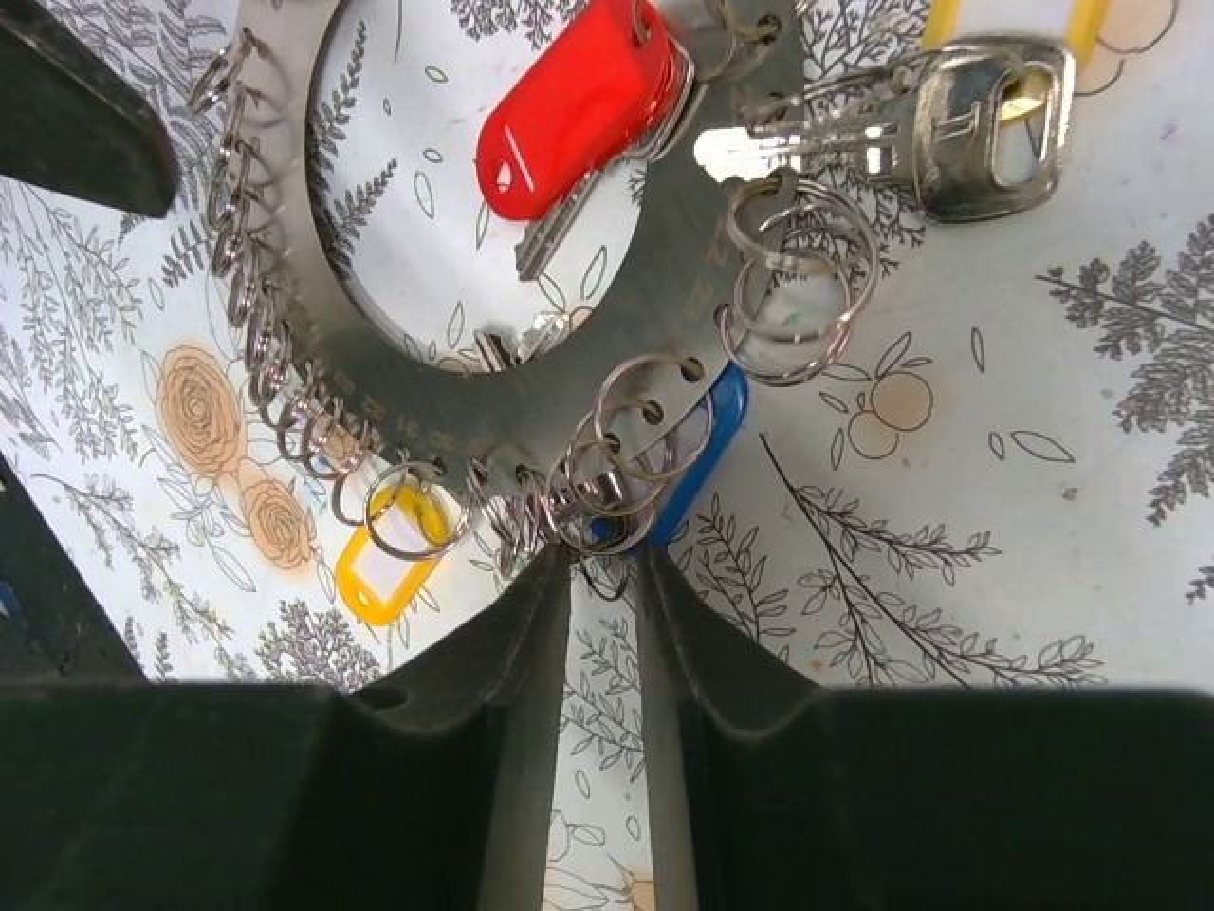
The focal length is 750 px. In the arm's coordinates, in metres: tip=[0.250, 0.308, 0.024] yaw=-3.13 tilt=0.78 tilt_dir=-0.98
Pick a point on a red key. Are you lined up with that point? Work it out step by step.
Red key: pixel (592, 93)
Spot straight below the gripper: (610, 553)
Error right in the picture ≈ -0.001 m
Error up in the picture ≈ 0.086 m
Picture right, in the arm's axes = (cos(yaw), sin(yaw)) = (cos(-3.13), sin(-3.13)) = (-1.000, -0.012)
Picture up, in the arm's axes = (-sin(yaw), cos(yaw)) = (0.012, -1.000)
Move = error right · picture right + error up · picture up = -0.001 · (-1.000, -0.012) + 0.086 · (0.012, -1.000) = (0.002, -0.086) m
New position = tip + move = (0.250, 0.308) + (0.002, -0.086) = (0.252, 0.222) m
Distance to move = √(0.002² + (-0.086)²) = 0.086 m
Lined up (within 0.02 m)? 0.086 ≥ 0.02, so no
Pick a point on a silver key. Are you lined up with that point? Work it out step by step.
Silver key: pixel (541, 238)
Spot straight below the gripper: (610, 553)
Error right in the picture ≈ -0.017 m
Error up in the picture ≈ 0.062 m
Picture right, in the arm's axes = (cos(yaw), sin(yaw)) = (cos(-3.13), sin(-3.13)) = (-1.000, -0.012)
Picture up, in the arm's axes = (-sin(yaw), cos(yaw)) = (0.012, -1.000)
Move = error right · picture right + error up · picture up = -0.017 · (-1.000, -0.012) + 0.062 · (0.012, -1.000) = (0.018, -0.062) m
New position = tip + move = (0.250, 0.308) + (0.018, -0.062) = (0.268, 0.246) m
Distance to move = √(0.018² + (-0.062)²) = 0.065 m
Lined up (within 0.02 m)? 0.065 ≥ 0.02, so no
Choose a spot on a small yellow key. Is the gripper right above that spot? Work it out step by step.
Small yellow key: pixel (376, 583)
Spot straight below the gripper: (610, 553)
Error right in the picture ≈ -0.074 m
Error up in the picture ≈ -0.024 m
Picture right, in the arm's axes = (cos(yaw), sin(yaw)) = (cos(-3.13), sin(-3.13)) = (-1.000, -0.012)
Picture up, in the arm's axes = (-sin(yaw), cos(yaw)) = (0.012, -1.000)
Move = error right · picture right + error up · picture up = -0.074 · (-1.000, -0.012) + (-0.024) · (0.012, -1.000) = (0.074, 0.025) m
New position = tip + move = (0.250, 0.308) + (0.074, 0.025) = (0.324, 0.333) m
Distance to move = √(0.074² + 0.025²) = 0.078 m
Lined up (within 0.02 m)? 0.078 ≥ 0.02, so no
